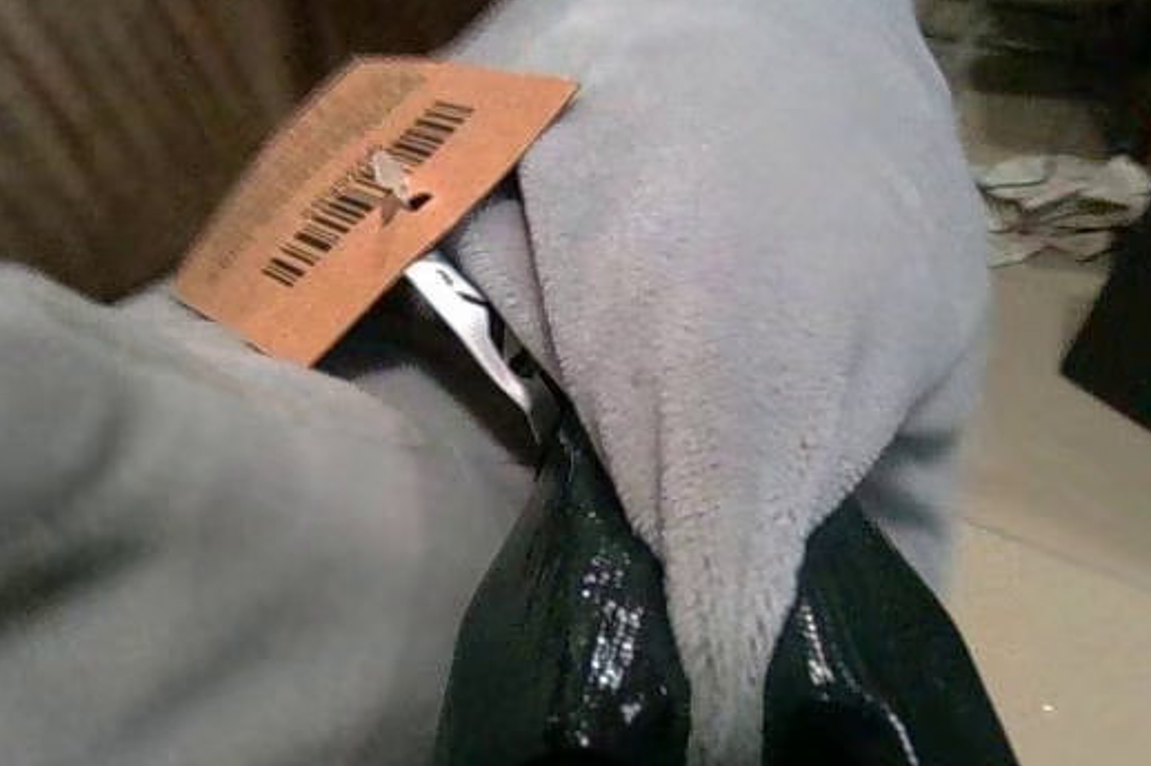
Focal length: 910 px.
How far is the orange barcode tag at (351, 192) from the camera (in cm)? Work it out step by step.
True size ≈ 5.2 cm
Endpoints: (219, 323), (477, 69)
Apparent size = √((477 − 219)² + (323 − 69)²) = 362 px
Depth = focal length × true size ÷ apparent size = 910 × 5.2 ÷ 362 = 13.1 cm
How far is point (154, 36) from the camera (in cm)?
67.0
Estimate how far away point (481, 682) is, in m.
0.065
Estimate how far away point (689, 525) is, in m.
0.067
